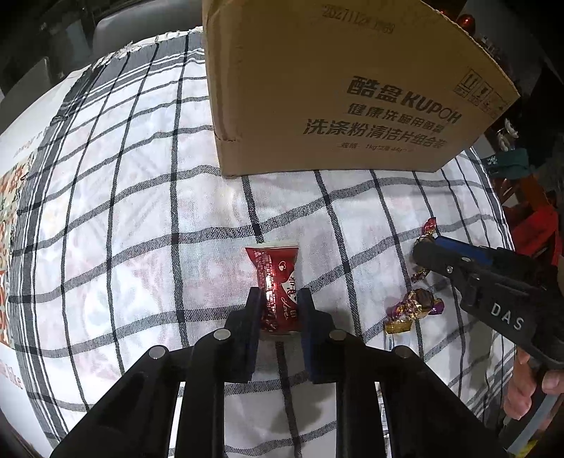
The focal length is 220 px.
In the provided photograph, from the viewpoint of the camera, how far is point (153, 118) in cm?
16.9

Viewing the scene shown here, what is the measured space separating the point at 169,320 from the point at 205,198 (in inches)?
3.50

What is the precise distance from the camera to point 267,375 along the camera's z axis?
0.390 feet

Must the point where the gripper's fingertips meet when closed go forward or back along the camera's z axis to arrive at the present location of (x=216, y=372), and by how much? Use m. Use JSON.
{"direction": "back", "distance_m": 0.072}

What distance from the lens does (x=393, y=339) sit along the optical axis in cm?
13.0

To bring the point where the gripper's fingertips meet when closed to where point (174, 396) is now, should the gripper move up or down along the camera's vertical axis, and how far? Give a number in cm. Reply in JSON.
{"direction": "down", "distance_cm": 2.2}

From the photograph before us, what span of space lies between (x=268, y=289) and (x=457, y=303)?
0.187 metres

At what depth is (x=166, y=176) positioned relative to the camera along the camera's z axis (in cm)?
15.1

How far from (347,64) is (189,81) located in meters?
0.216

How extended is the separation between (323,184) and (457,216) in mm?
168

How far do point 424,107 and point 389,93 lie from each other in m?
0.033

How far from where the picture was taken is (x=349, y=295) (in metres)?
0.142

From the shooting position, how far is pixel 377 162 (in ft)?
0.541

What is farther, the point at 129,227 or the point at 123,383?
the point at 129,227

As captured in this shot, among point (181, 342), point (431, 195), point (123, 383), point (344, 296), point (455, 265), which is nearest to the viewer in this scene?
point (123, 383)

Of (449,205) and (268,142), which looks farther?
(449,205)

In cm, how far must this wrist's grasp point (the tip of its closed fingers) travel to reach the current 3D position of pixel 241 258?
3.5

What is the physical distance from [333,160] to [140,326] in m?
0.185

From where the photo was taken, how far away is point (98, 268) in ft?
0.398

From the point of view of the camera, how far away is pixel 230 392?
0.112 metres

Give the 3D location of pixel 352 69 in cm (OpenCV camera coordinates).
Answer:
(3.4, -7.9, 7.3)

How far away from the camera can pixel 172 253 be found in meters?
0.134

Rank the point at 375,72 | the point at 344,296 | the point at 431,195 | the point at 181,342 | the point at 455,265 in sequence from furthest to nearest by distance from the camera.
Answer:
the point at 431,195
the point at 344,296
the point at 181,342
the point at 455,265
the point at 375,72

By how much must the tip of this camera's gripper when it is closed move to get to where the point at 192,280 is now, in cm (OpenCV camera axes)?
(-5.6, -0.8, 0.0)

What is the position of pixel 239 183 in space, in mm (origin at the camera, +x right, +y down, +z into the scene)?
(-29, -42, 156)

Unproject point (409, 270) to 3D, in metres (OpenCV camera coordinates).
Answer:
(0.107, 0.026, 0.155)
